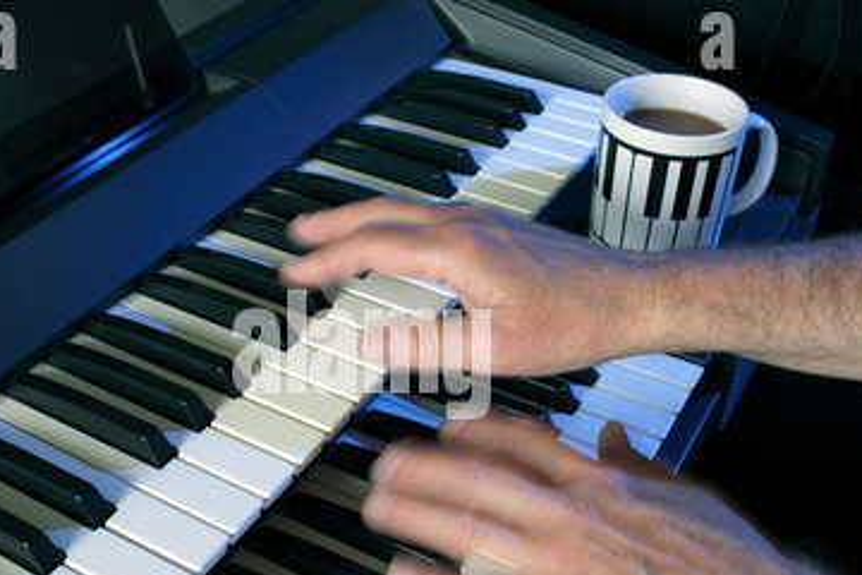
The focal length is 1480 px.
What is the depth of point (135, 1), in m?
0.721
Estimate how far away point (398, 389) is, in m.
0.685
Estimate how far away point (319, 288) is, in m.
0.693
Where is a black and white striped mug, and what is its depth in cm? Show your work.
Position in the image: (674, 161)
Endpoints: (602, 240), (736, 94)
Apparent span = sqrt((736 - 602)^2 + (240 - 94)^2) = 198 px
Physical span ≈ 9.7 cm
Distance from the camera = focal length * physical span / apparent span = 1480 * 9.7 / 198 = 72.5 cm
